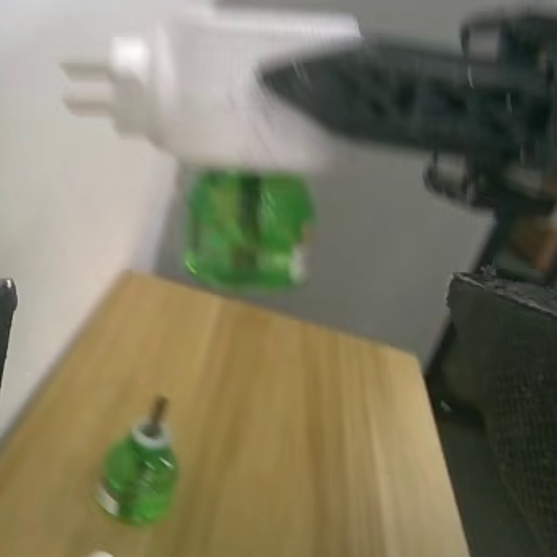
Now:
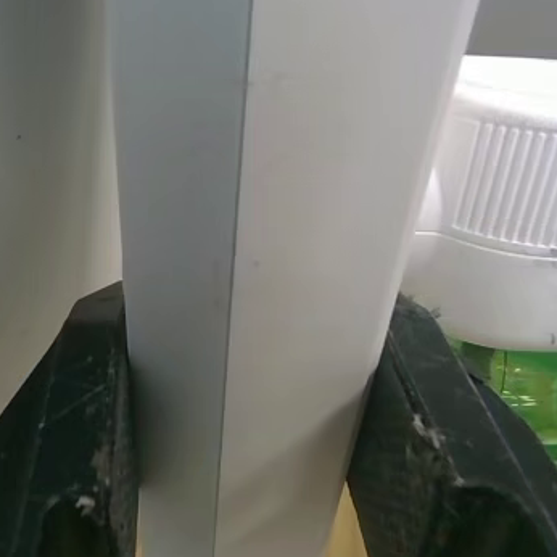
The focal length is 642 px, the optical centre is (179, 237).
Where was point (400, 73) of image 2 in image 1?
out of view
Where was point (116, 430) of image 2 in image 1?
on the gripper
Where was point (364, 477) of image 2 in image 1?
on the gripper
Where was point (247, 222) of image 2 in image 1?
out of view
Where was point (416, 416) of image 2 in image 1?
on the gripper
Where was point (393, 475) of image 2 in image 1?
on the gripper
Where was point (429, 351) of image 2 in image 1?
on the gripper
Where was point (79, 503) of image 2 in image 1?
on the gripper
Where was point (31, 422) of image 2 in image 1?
on the gripper
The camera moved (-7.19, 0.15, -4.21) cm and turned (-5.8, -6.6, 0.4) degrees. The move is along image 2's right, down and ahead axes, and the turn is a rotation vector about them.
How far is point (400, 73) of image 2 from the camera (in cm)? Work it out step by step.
Same point in image 1: out of view, so can't triangulate
Depth by eye ≈ 5.5 cm
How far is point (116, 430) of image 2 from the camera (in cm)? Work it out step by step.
Same point in image 1: it moves with the camera, so can't triangulate
Depth by eye ≈ 6.4 cm
